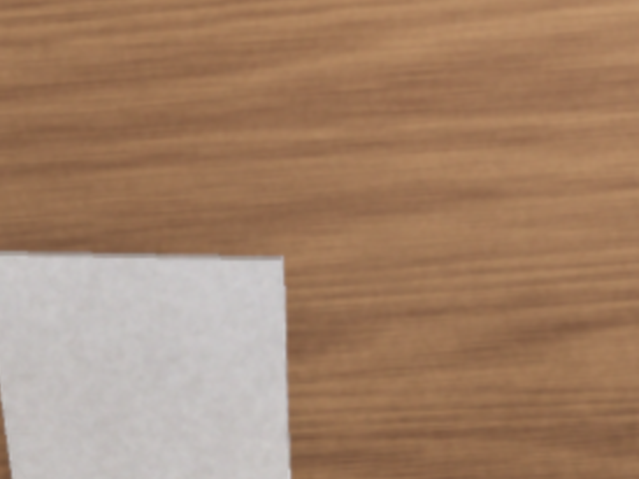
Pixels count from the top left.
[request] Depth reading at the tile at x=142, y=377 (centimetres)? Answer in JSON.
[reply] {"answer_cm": 22}
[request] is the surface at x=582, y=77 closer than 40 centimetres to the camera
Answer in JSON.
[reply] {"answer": true}
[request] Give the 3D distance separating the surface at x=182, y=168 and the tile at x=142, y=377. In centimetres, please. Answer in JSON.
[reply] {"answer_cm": 5}
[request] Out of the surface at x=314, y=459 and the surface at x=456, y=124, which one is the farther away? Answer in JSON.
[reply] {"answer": "surface at x=314, y=459"}
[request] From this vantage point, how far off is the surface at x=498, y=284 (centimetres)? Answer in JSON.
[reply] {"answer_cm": 20}
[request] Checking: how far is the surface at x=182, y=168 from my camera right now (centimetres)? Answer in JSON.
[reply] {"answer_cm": 20}
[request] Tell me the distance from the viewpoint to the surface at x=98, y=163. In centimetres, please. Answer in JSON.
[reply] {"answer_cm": 20}
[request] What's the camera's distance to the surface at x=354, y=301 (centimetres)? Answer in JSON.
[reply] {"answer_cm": 21}
